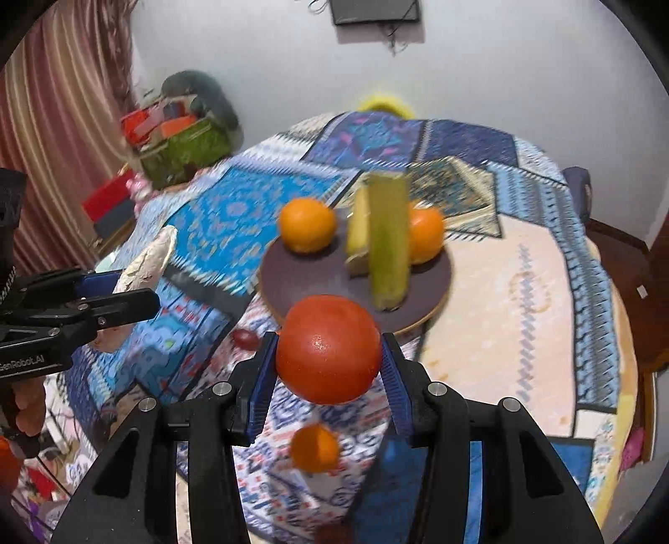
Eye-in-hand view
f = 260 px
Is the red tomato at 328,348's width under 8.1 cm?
yes

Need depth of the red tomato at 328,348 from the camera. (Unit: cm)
9

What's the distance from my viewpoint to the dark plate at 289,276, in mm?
268

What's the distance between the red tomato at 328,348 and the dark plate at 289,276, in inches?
7

